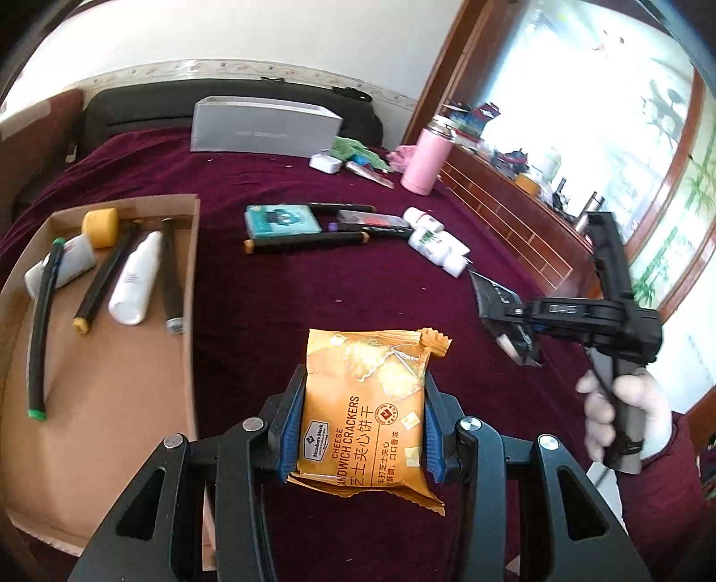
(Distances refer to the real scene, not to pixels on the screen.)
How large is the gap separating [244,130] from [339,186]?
212 mm

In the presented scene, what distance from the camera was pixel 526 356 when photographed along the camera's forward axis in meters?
0.239

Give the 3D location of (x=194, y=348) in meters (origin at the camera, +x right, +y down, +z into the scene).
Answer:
(-0.114, 0.032, 0.164)

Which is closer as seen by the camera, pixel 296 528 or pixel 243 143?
pixel 296 528

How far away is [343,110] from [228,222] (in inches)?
55.62

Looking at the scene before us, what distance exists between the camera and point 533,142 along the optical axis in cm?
90.2

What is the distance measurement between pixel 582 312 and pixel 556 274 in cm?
85.8

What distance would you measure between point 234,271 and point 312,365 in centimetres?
16.3

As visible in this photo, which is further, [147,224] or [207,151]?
[207,151]

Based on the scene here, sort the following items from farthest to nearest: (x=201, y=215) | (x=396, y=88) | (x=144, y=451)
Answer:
(x=396, y=88) → (x=201, y=215) → (x=144, y=451)

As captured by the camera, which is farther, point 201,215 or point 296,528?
point 201,215

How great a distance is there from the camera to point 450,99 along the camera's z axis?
113.9 centimetres

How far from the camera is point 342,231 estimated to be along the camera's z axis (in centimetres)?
31.1

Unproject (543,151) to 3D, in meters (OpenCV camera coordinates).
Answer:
(0.810, -0.661, 0.866)

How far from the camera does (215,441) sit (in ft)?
0.232

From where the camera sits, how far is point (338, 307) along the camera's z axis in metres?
0.239

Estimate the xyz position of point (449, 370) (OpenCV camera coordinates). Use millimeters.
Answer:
(79, 59, 228)

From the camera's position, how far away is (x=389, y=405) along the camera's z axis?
0.094 meters

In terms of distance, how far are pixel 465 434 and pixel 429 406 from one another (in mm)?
20

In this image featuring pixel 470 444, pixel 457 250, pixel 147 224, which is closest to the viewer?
pixel 470 444

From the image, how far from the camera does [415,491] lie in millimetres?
85

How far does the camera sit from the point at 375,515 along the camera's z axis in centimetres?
12.8

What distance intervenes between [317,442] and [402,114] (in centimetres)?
201.6
